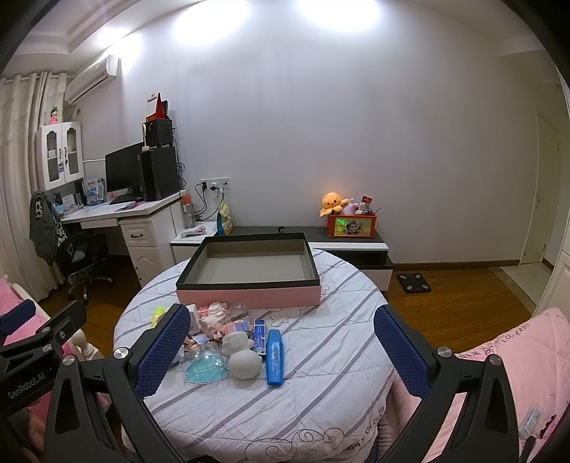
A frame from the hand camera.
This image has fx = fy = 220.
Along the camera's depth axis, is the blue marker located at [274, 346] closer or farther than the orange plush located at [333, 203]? closer
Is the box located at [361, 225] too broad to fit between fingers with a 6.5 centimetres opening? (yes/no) yes
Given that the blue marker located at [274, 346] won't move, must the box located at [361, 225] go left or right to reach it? left
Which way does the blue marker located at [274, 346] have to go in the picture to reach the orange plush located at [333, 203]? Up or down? up
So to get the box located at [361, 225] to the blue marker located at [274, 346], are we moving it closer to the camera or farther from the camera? closer
